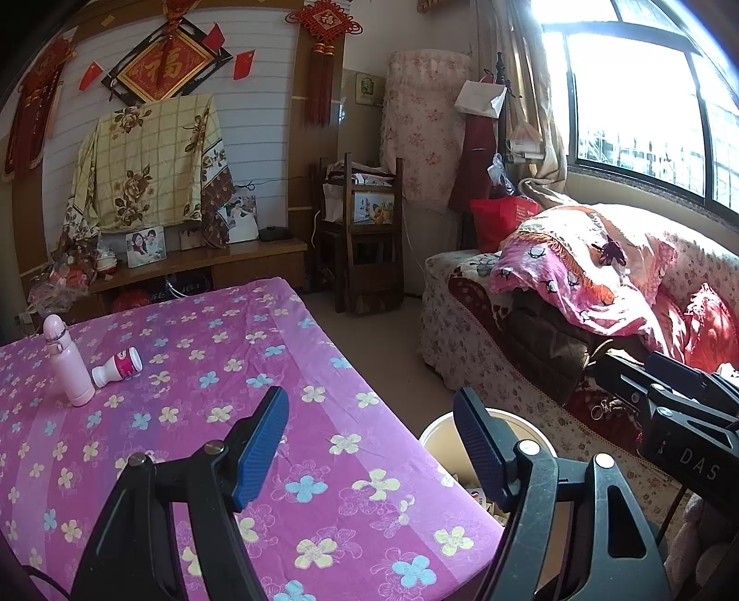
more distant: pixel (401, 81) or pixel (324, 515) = pixel (401, 81)
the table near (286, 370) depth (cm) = 46.3
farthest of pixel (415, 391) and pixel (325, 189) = pixel (325, 189)
